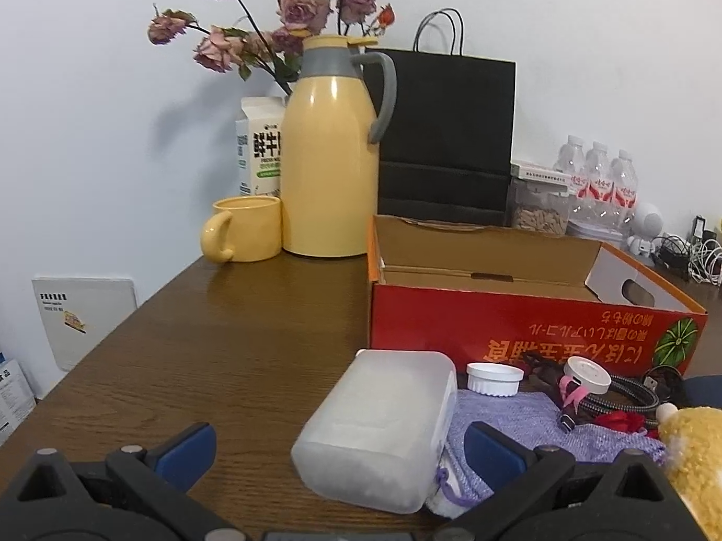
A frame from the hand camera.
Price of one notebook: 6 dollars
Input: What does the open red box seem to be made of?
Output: Cardboard
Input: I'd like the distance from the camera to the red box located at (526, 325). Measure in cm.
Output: Approximately 25.9 centimeters.
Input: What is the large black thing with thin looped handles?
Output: It is a black shopping bag.
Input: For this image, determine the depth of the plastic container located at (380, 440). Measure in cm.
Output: Approximately 16.5 centimeters.
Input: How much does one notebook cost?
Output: One notebook costs 6 dollars.
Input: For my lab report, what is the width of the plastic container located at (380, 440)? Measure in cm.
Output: Approximately 6.4 centimeters.
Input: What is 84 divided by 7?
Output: 84 divided by 7 is 12.
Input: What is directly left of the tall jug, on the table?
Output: A yellow mug
